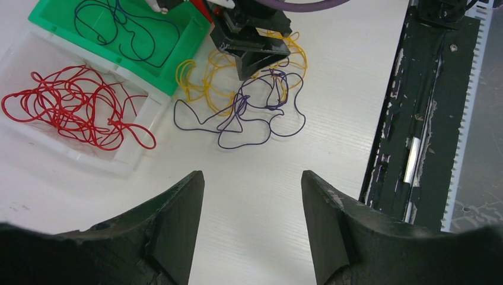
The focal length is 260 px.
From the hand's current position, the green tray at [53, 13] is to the left.
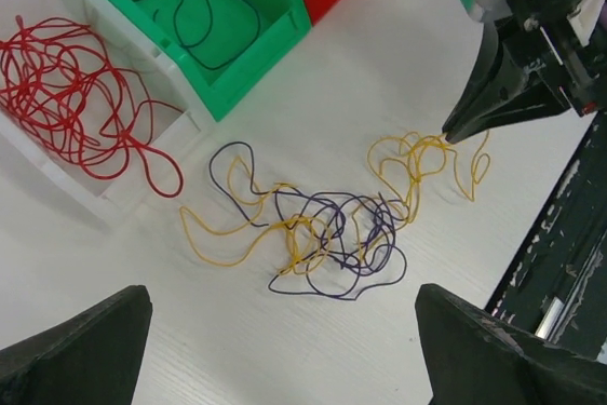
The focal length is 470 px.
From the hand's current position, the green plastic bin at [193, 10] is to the left.
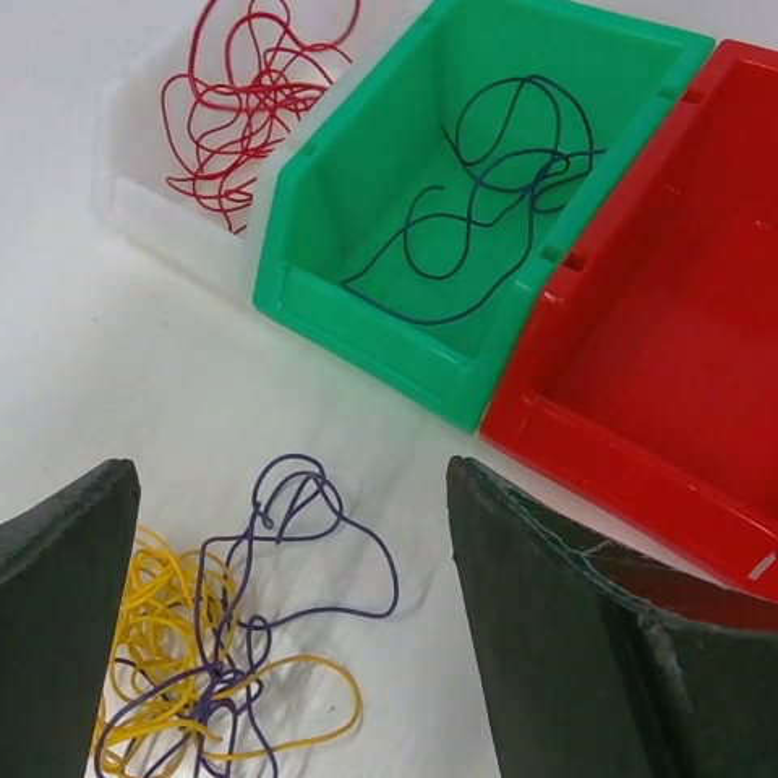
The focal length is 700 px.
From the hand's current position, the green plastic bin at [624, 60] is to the right.
